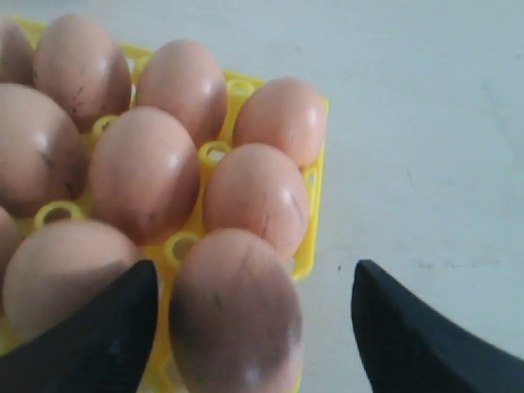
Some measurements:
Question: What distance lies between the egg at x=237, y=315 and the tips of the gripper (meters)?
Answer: 0.015 metres.

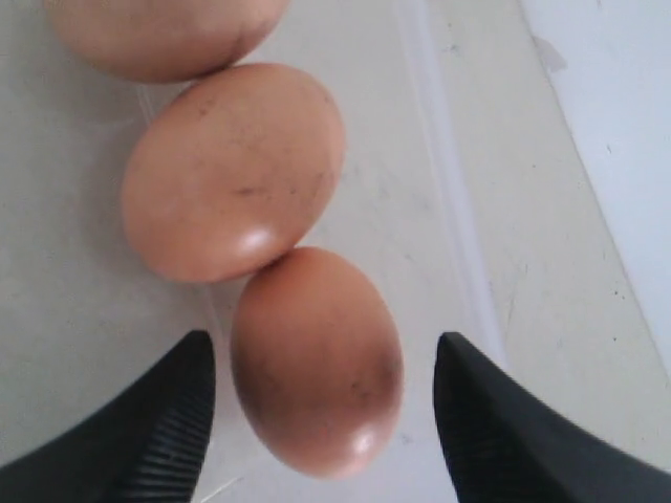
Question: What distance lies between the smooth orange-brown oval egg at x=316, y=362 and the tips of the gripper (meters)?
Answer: 0.014 metres.

